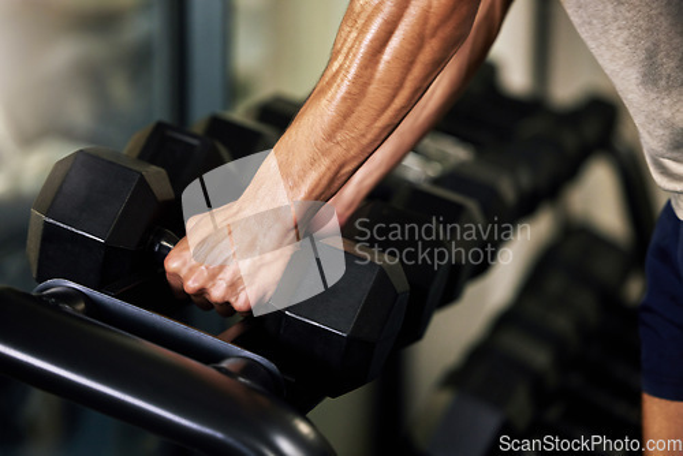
- the dumbbell located at (123, 242) / the point at (394, 86) distance: 28 cm
- the point at (3, 320) / the point at (38, 246) distance: 16 cm
- closer: the point at (3, 320) or the point at (38, 246): The point at (3, 320)
